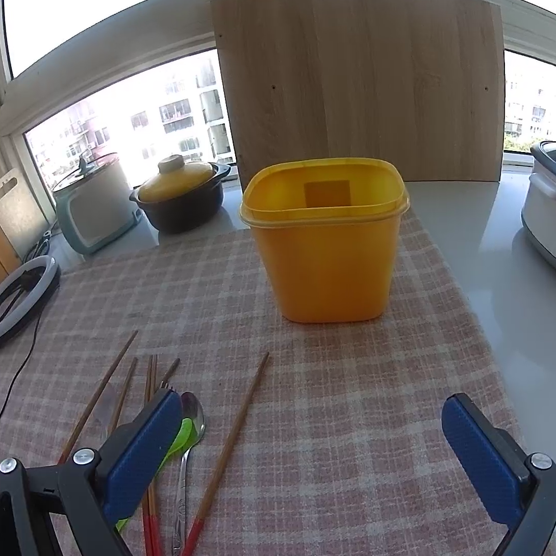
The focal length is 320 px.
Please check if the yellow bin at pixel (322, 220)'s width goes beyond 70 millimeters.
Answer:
Yes.
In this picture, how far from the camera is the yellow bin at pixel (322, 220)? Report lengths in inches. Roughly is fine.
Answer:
About 9 inches.
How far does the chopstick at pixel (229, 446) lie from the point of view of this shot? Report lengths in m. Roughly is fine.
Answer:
About 0.25 meters.
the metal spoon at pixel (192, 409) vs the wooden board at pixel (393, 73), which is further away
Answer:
The wooden board.
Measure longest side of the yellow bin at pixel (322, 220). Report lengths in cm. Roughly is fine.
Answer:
About 17 centimeters.
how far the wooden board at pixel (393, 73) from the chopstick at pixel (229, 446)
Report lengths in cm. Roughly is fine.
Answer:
About 61 centimeters.
